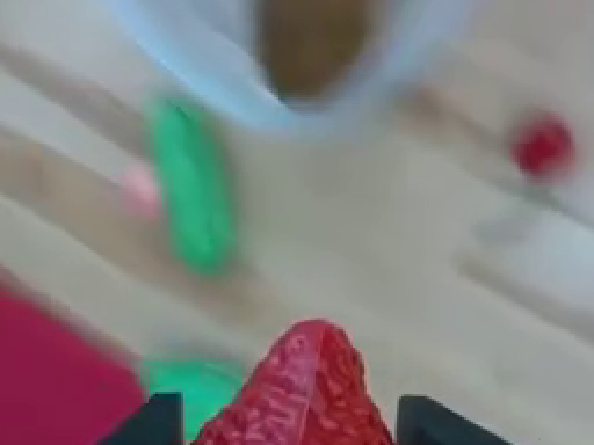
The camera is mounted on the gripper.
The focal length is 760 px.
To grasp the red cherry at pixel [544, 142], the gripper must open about 2 centimetres.
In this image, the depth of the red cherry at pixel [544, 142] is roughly 29 centimetres.
